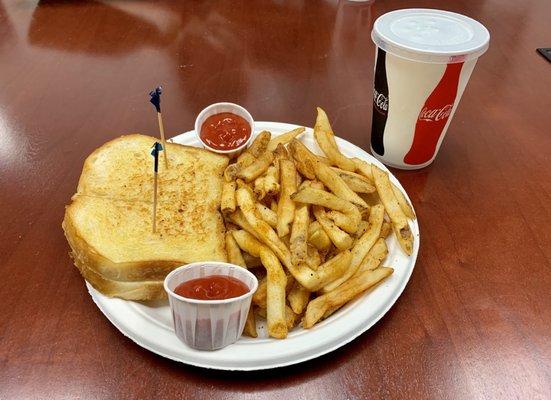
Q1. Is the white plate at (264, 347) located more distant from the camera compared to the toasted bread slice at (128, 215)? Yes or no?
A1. no

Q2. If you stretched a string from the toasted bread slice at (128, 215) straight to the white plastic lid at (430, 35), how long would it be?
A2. Close to 26.4 cm.

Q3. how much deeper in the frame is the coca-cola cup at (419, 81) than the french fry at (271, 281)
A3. About 7.2 cm.

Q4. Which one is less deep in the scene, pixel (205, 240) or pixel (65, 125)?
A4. The nearer one is pixel (205, 240).

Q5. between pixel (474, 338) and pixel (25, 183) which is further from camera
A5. Pixel (25, 183) is more distant.

